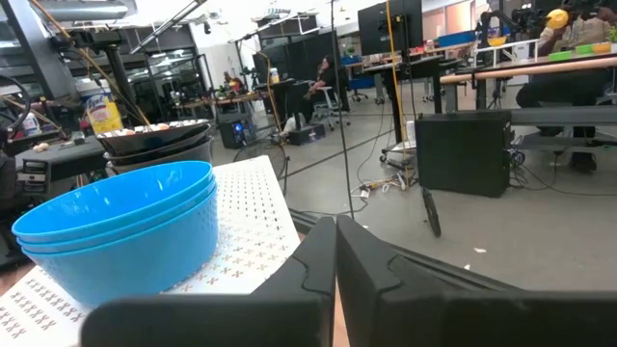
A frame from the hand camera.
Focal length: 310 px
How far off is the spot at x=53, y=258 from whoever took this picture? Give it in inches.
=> 6.4
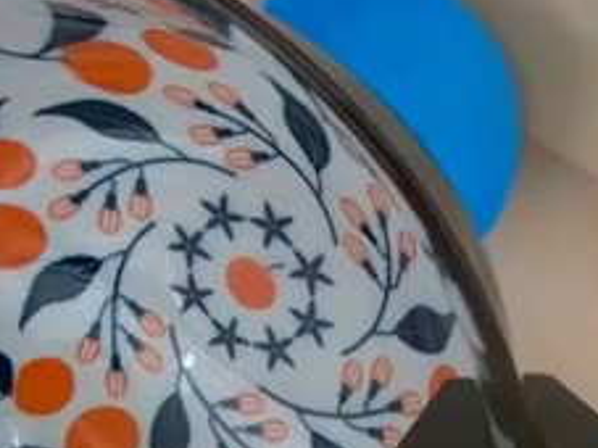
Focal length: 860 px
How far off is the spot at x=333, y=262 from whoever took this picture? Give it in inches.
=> 5.4
